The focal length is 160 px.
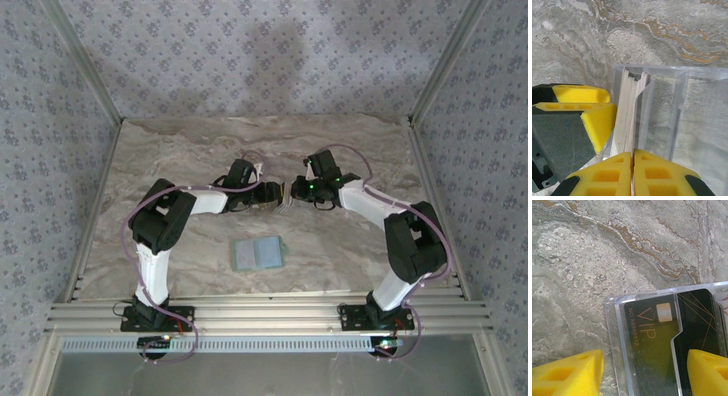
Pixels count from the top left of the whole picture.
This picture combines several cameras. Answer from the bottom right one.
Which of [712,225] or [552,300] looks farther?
[712,225]

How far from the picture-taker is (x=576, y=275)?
102 mm

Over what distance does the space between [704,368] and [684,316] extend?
30mm

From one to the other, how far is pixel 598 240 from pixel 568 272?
0.032 m

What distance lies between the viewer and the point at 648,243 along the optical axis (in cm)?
14.3

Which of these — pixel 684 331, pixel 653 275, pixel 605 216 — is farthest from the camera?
pixel 653 275

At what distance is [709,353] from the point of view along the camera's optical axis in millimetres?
79

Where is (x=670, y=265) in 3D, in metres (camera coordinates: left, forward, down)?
(-0.040, 0.157, -0.032)

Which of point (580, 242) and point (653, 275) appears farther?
point (653, 275)

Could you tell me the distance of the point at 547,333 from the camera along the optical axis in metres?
0.089

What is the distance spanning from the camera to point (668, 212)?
16.6 centimetres

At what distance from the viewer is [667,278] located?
15.2 centimetres

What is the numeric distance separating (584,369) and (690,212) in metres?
0.209

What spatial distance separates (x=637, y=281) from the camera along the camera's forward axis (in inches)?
5.09

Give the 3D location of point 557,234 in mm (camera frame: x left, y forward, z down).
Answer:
(43, 98, -37)

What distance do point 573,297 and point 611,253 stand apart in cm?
4.3

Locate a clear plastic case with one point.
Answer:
[645,363]

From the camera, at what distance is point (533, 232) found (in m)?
0.091
